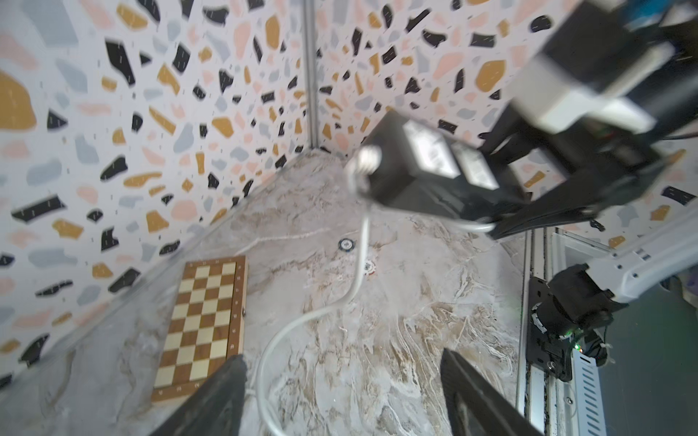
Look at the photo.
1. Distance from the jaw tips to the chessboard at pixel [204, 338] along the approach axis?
23.5 cm
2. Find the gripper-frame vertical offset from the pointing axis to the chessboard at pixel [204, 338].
26.6 cm down
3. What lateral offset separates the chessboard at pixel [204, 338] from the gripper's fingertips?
24.3 cm left
